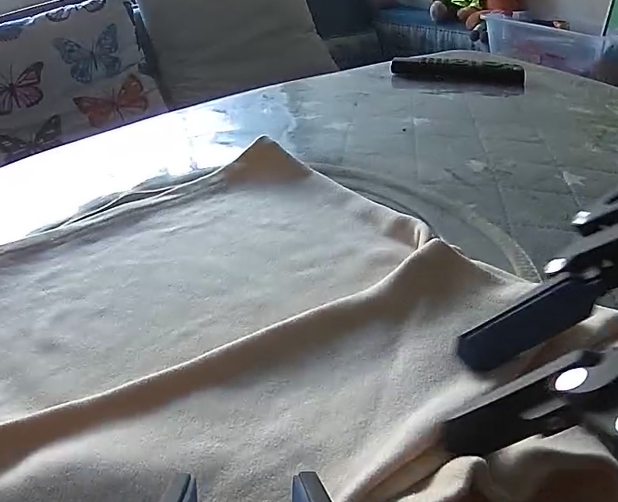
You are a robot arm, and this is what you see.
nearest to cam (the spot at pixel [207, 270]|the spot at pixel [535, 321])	the spot at pixel [535, 321]
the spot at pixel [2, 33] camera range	148.1 centimeters
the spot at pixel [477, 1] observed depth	183.7 centimeters
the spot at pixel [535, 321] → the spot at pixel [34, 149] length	164.4 centimeters
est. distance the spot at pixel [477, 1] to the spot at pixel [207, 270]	186.9 centimeters
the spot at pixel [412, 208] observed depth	36.4 centimeters
